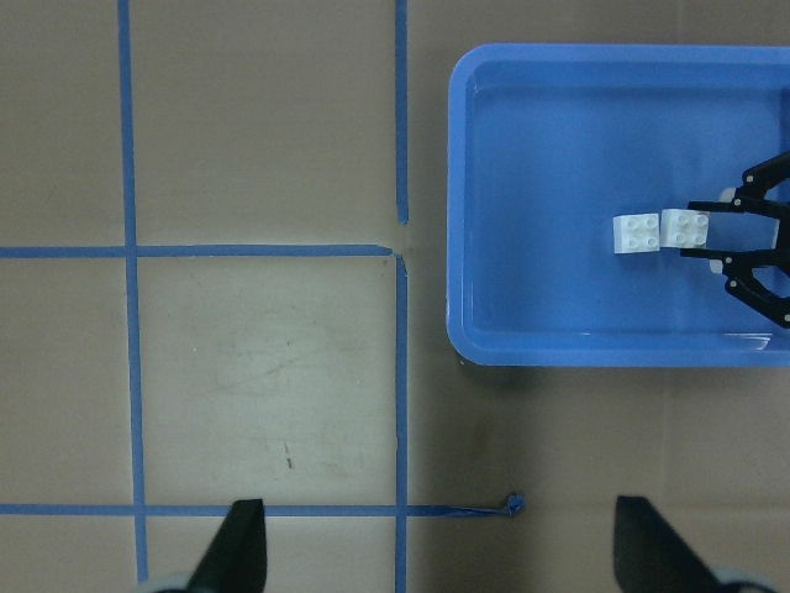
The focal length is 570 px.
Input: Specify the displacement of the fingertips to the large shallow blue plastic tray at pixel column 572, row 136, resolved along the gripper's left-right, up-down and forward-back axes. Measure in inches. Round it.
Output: 5 inches right, 6 inches up, 14 inches forward
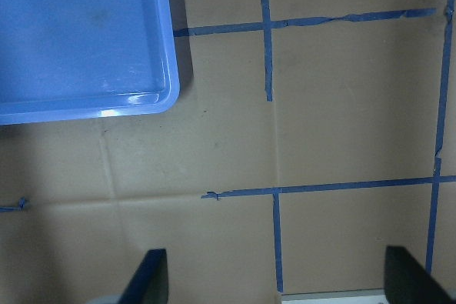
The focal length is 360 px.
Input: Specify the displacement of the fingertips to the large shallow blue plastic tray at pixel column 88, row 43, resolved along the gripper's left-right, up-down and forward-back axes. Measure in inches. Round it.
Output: 9 inches left, 5 inches up, 13 inches forward
